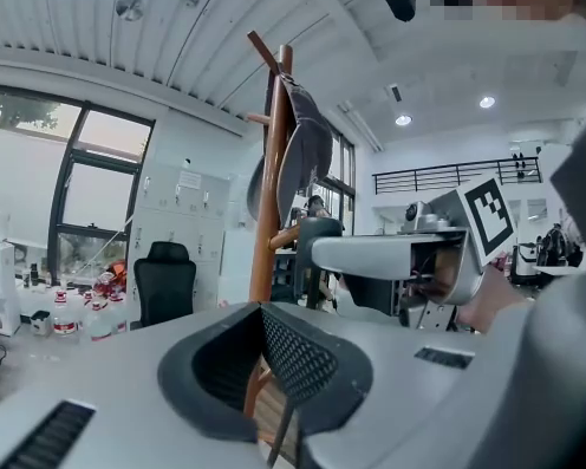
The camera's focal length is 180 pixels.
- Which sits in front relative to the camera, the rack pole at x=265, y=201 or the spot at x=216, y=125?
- The rack pole at x=265, y=201
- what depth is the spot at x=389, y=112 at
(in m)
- 4.21 m
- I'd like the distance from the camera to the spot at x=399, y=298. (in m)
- 0.17 m
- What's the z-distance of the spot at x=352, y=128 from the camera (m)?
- 4.93 m
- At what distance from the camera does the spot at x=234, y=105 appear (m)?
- 1.87 m
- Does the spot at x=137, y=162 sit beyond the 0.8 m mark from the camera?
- Yes
